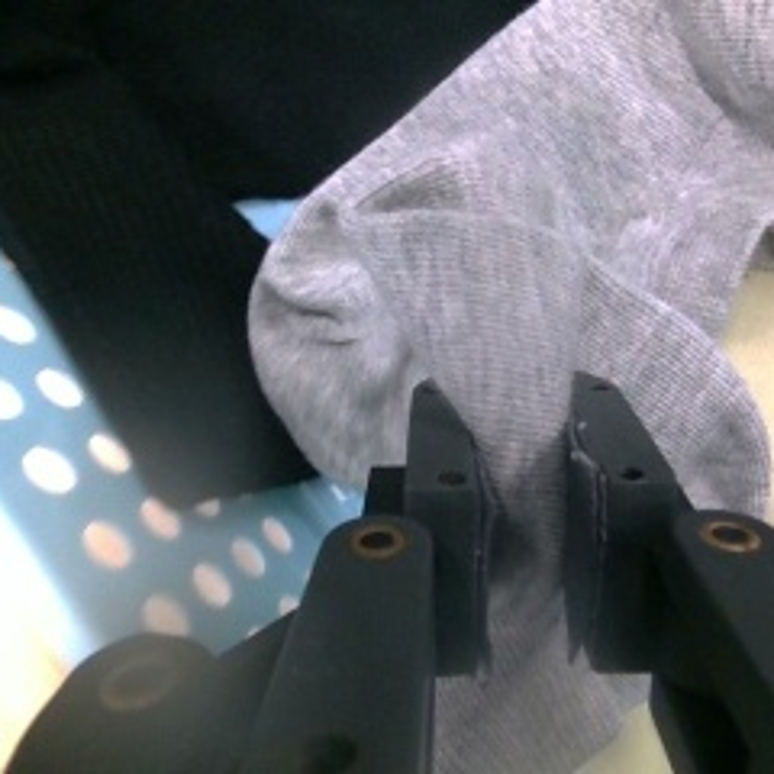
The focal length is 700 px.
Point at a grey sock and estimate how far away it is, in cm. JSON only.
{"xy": [662, 140], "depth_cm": 14.1}
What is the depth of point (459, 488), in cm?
7.8
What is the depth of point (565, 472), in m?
0.093
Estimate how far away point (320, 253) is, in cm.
13.2
